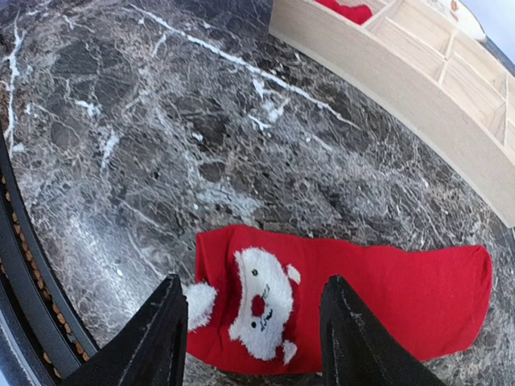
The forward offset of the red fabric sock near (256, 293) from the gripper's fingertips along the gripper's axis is 38mm.
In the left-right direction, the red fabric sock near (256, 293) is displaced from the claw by 2mm to the right.
